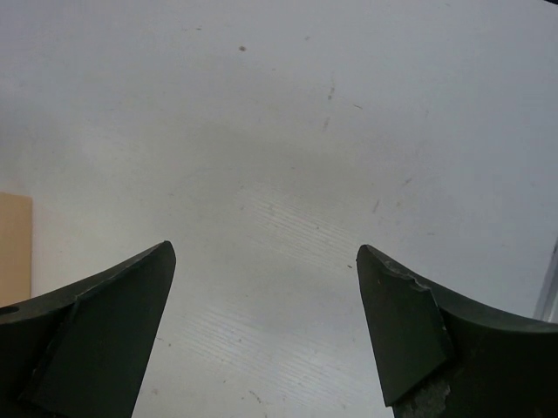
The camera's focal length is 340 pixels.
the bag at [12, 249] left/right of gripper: left
